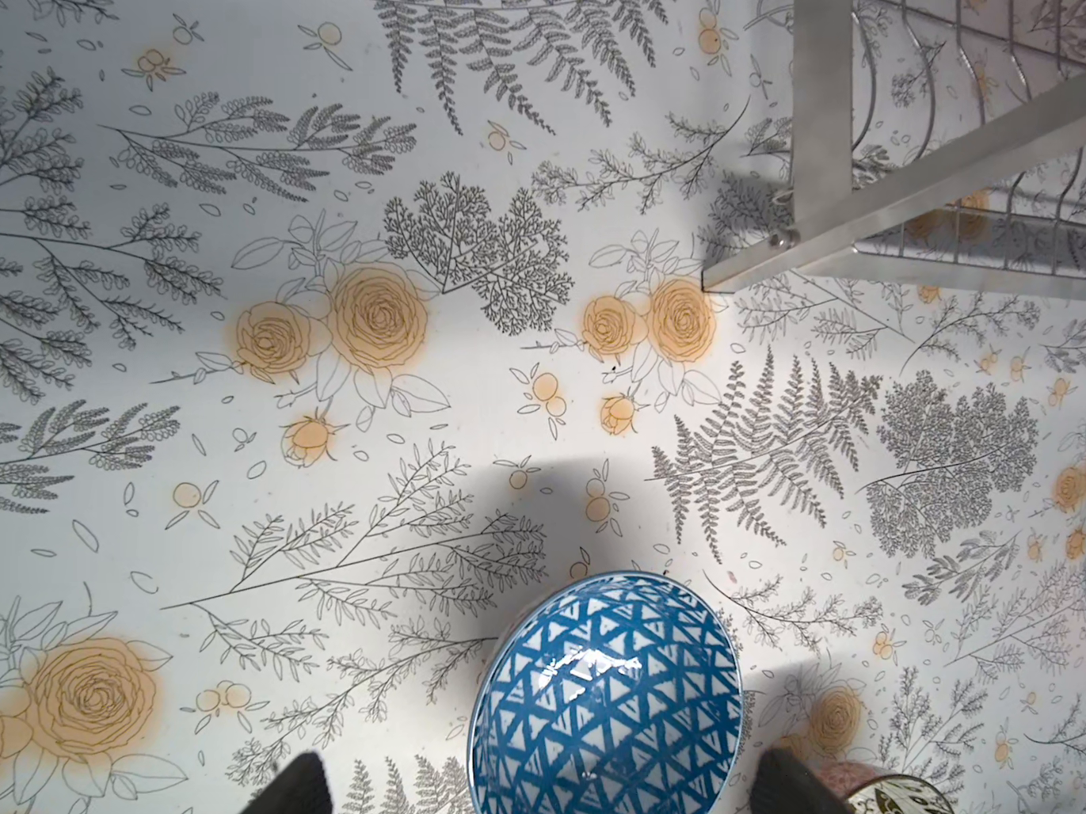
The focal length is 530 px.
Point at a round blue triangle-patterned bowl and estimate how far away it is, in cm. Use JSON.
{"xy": [609, 707], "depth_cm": 25.6}
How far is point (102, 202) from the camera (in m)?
0.192
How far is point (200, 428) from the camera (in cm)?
20.5
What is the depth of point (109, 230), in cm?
19.3
